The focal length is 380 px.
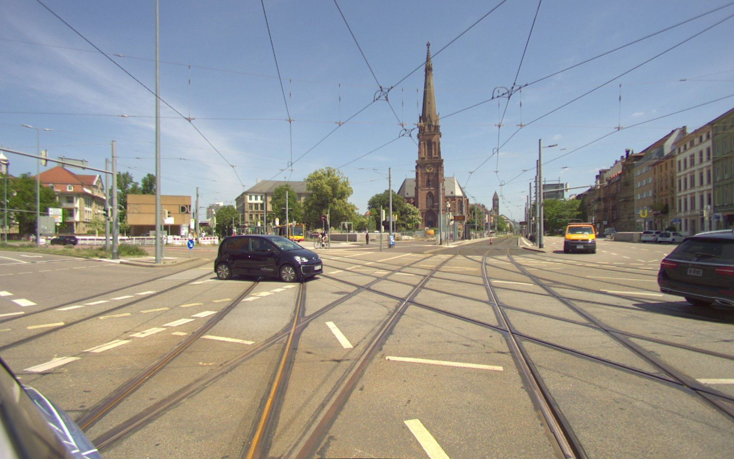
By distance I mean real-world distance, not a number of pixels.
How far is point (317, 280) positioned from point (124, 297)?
5046mm

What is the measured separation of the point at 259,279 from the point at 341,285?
3138 millimetres

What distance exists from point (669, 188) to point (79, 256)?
89729mm

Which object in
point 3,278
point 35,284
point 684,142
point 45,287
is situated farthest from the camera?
point 684,142

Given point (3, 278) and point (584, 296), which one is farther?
point (3, 278)

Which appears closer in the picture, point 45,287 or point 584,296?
point 584,296

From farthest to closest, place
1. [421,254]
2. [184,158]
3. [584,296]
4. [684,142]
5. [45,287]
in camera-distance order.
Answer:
[684,142], [421,254], [184,158], [45,287], [584,296]

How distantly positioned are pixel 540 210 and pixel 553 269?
20.0 m

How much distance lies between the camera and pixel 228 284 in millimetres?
10947

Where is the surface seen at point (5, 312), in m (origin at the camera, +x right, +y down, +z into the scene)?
(-6.75, 1.56, 7.24)

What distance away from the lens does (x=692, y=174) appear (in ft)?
203

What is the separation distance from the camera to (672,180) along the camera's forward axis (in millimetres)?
70613

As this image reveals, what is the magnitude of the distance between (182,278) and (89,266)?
9693 millimetres

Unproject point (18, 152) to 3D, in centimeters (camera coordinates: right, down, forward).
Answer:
(-1806, -389, 2008)

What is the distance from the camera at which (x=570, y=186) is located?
1474 inches

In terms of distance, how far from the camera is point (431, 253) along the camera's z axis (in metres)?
25.9

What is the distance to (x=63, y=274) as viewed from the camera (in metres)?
15.4

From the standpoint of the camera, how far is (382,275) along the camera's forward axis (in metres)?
13.2

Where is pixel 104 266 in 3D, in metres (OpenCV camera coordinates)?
(-12.35, 1.80, 18.38)

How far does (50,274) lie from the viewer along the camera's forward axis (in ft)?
51.8

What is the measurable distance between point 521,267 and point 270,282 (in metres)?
10.1

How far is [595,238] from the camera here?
2529 cm

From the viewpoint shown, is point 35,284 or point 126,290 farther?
point 35,284
